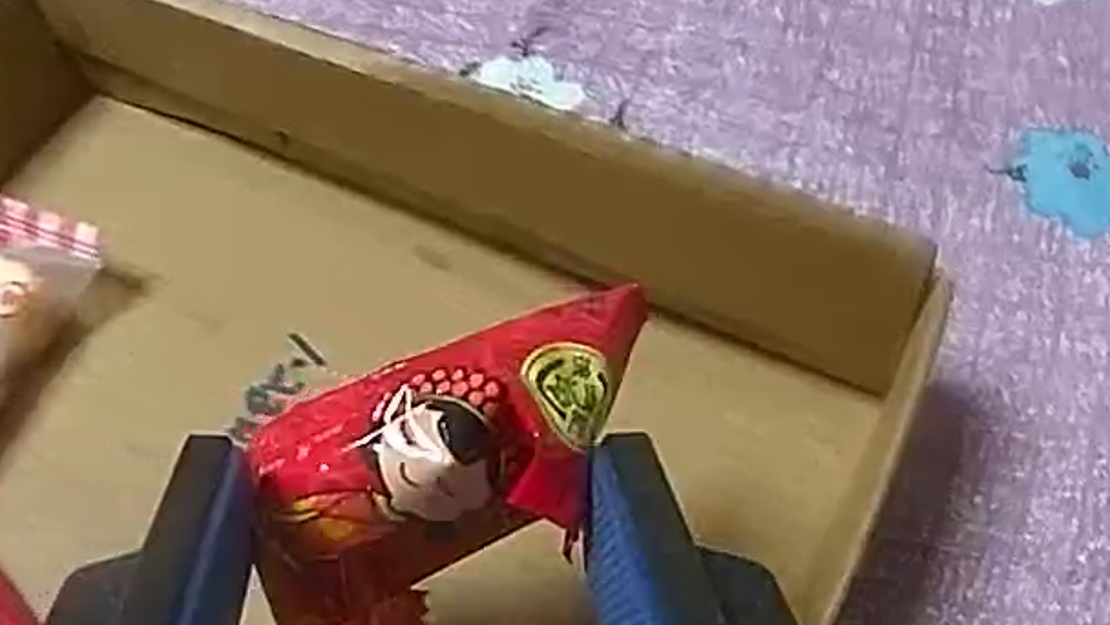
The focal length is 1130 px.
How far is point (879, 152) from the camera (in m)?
0.198
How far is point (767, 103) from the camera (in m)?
0.212
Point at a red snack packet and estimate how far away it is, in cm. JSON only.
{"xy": [400, 472], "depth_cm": 11.6}
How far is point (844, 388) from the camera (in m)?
0.170
